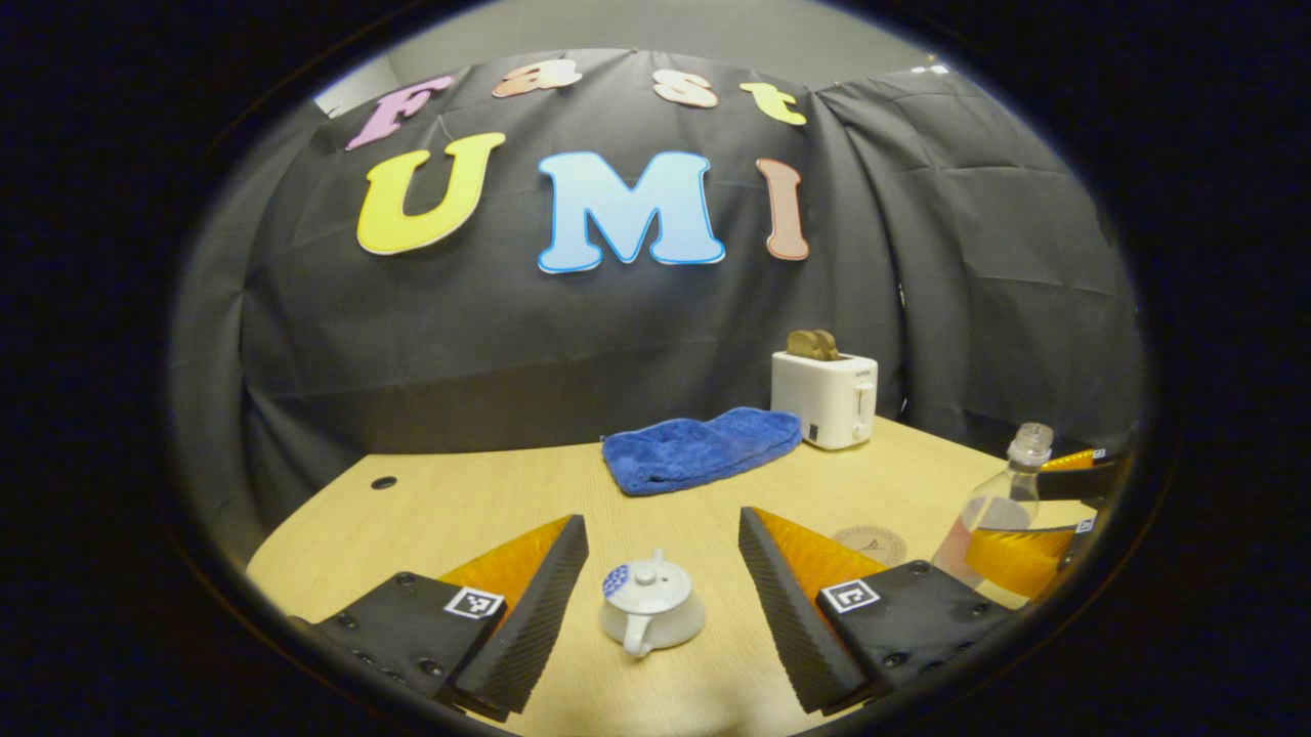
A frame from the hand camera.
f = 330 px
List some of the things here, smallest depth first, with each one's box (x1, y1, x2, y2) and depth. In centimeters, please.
1. round coaster: [832, 525, 905, 567]; 24.8 cm
2. white toaster: [771, 352, 878, 449]; 47.6 cm
3. blue towel: [601, 407, 802, 495]; 52.6 cm
4. blue letter M: [538, 151, 725, 273]; 57.9 cm
5. brown letter I: [756, 159, 809, 260]; 66.9 cm

